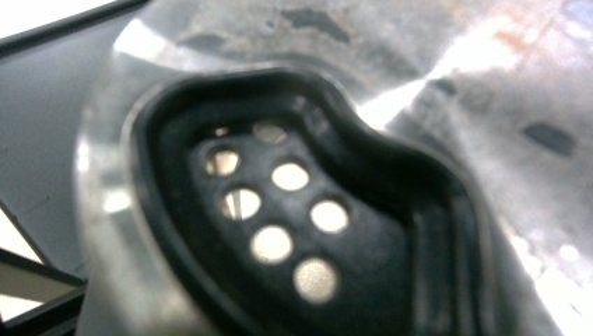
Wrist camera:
the point at x=10, y=193 range from camera: 19.2 centimetres
the point at x=13, y=189 depth (from camera): 19.4 centimetres
the point at x=27, y=100 camera depth: 23.2 centimetres
the point at x=49, y=153 ↔ the point at x=27, y=100 distance: 5.9 centimetres
straight-line distance the point at x=38, y=142 to the point at x=6, y=161: 2.2 centimetres
the point at x=49, y=153 observed depth: 21.0 centimetres
